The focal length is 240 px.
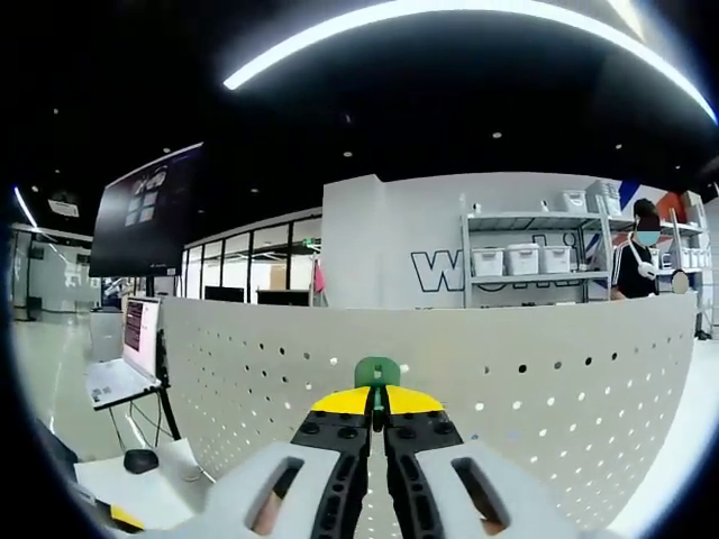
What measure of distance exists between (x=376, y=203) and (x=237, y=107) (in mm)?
1994

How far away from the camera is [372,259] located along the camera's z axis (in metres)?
2.670

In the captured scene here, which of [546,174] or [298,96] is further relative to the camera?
[546,174]

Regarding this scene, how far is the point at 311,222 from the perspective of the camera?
371.9cm

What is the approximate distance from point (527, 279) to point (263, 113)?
299.3 cm

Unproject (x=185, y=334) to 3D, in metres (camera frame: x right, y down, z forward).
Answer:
(-0.267, 0.083, 0.253)

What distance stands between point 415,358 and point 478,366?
41 millimetres

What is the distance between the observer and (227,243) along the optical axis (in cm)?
437.2

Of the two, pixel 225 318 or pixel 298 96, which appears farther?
pixel 298 96

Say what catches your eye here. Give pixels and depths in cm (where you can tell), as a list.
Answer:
- person [640, 258]
- plate [540, 382]: 11.3 cm
- green hook [375, 371]: 12.0 cm
- mouse [140, 458]
- stand [166, 409]

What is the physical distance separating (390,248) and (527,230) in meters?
1.596

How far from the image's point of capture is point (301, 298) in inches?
124.98

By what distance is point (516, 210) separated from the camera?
227.1cm

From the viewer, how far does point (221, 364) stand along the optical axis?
8.47 inches

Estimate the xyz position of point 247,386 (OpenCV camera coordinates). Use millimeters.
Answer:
(-128, 113, 198)

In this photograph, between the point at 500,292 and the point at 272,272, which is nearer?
the point at 500,292

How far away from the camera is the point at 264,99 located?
1.663 m

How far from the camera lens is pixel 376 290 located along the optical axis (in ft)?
8.744
